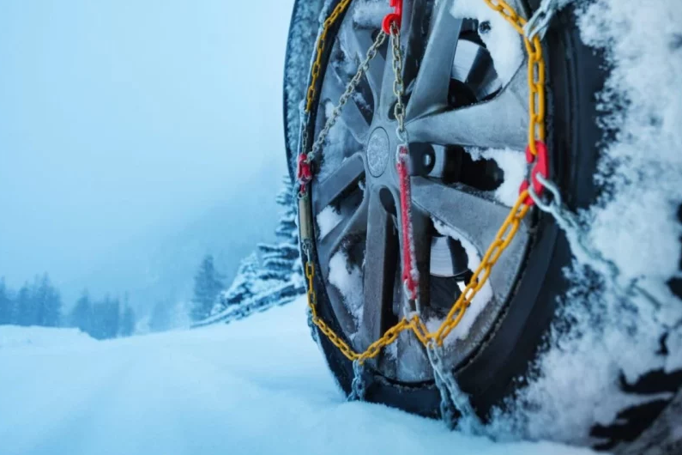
length (the wheel spoke @ (378, 271)) - 5.8 in
the red chain tensioner hook @ (407, 224) len - 5.7 in
the wheel spoke @ (378, 271) depth value - 21.2 in
closer to viewer the silver metal chain @ (346, 95) vs the wheel rim - The wheel rim
lens-to-red chain tensioner hook @ (407, 224) distance - 19.4 in
